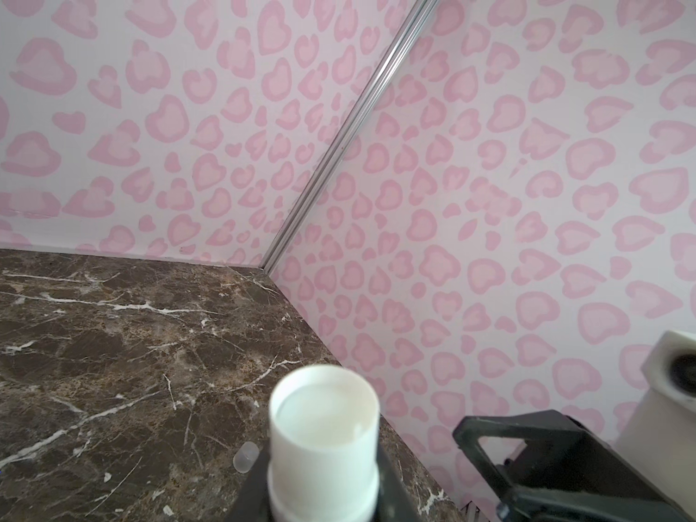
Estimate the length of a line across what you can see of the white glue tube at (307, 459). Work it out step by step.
True size ≈ 2.2 cm
Endpoints: (270, 459), (376, 460)
Size in pixels = √((376 - 270)² + (460 - 459)²) = 106 px
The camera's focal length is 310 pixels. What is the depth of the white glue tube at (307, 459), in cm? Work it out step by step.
Depth = focal length × true size / size in pixels = 310 × 2.2 / 106 = 6.4 cm
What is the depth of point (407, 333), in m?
0.732
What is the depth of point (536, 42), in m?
0.618
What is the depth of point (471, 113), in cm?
67.6
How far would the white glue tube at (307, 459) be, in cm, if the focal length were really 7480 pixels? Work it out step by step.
Depth = focal length × true size / size in pixels = 7480 × 2.2 / 106 = 155.2 cm
